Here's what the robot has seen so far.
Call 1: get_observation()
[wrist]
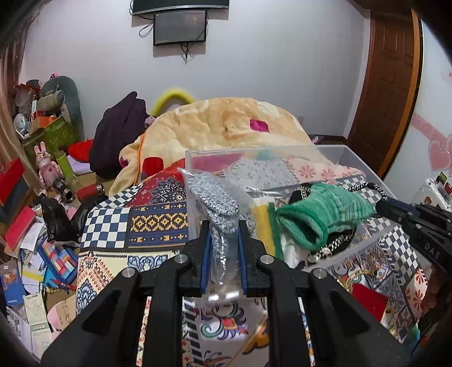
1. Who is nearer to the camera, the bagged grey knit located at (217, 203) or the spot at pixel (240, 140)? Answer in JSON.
{"value": "bagged grey knit located at (217, 203)"}
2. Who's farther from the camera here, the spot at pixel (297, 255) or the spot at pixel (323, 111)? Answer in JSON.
{"value": "spot at pixel (323, 111)"}
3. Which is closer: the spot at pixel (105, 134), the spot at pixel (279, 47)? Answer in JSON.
{"value": "spot at pixel (105, 134)"}
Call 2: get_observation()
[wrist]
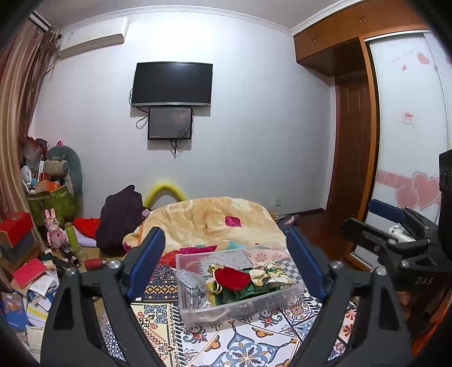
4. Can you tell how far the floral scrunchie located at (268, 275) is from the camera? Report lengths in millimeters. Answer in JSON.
{"value_mm": 283}
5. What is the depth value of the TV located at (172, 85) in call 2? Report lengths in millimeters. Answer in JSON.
{"value_mm": 1333}
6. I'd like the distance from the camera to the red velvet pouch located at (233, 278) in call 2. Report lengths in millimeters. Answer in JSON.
{"value_mm": 288}
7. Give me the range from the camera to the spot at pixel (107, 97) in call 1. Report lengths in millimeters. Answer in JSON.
{"value_mm": 1092}
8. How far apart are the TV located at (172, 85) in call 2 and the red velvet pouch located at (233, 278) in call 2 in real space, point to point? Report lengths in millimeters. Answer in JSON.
{"value_mm": 1563}
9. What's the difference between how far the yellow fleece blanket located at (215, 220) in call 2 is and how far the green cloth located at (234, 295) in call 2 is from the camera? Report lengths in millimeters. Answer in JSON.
{"value_mm": 607}
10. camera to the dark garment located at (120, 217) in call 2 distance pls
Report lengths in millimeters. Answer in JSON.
{"value_mm": 777}
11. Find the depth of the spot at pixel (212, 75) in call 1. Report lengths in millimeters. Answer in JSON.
{"value_mm": 1242}
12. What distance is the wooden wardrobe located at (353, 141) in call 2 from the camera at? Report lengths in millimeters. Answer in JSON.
{"value_mm": 1721}
